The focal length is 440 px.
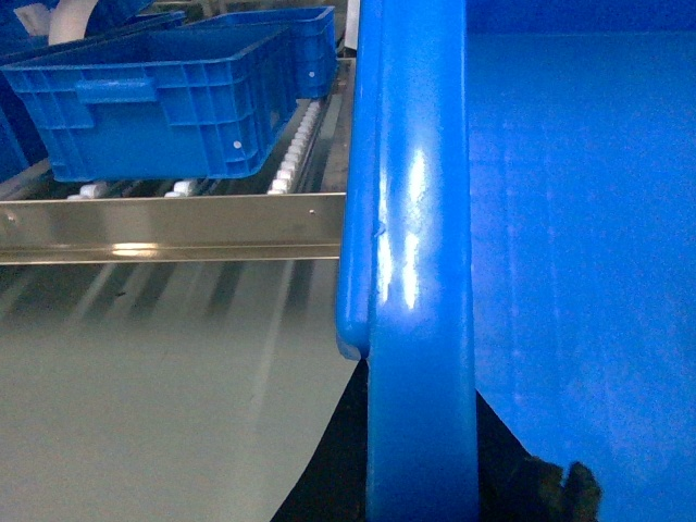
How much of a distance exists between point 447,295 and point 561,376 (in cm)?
17.5

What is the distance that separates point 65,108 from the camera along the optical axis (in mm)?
609

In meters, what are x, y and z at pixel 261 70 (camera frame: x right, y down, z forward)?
(-0.156, -0.320, 0.700)

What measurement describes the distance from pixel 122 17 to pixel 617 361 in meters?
1.272

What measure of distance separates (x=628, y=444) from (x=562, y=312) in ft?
0.217

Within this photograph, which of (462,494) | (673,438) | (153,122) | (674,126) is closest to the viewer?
(462,494)

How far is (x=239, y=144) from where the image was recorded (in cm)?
64.3

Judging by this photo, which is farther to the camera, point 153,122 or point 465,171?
point 153,122

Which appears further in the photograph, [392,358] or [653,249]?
[653,249]

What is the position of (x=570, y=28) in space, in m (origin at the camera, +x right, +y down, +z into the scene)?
(0.131, -0.149, 0.269)

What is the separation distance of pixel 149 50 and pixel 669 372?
1094mm

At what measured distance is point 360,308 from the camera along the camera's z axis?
0.241 ft

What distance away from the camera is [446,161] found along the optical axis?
0.074m

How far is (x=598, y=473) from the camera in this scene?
0.661 ft

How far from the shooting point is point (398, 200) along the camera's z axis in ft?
0.241

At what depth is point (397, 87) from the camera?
7.8cm

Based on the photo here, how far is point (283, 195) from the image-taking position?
0.543m
